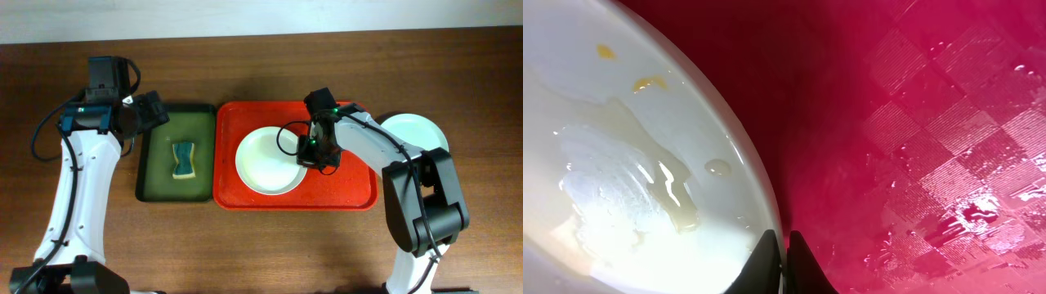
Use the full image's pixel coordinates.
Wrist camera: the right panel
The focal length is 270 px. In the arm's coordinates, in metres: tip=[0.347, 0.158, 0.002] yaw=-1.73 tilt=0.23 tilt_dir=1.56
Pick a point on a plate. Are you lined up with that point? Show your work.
Plate: at (622, 179)
Where the gripper would land: (786, 228)
Gap right in the image: about -0.068 m
Gap up in the image: about 0.013 m
Image right, in the arm's axes = (cos(yaw), sin(yaw)) = (cos(-1.73), sin(-1.73)) = (-0.159, -0.987)
Image up, in the arm's axes = (-sin(yaw), cos(yaw)) = (0.987, -0.159)
Move = gap right * image right + gap up * image up = -0.068 * (-0.159, -0.987) + 0.013 * (0.987, -0.159) = (0.024, 0.065) m
Goal = tip + move = (0.347, 0.158) + (0.024, 0.065) = (0.371, 0.223) m
Length of the move = sqrt(0.024^2 + 0.065^2) = 0.069 m
Lined up (within 0.02 m)? 0.069 >= 0.02, so no
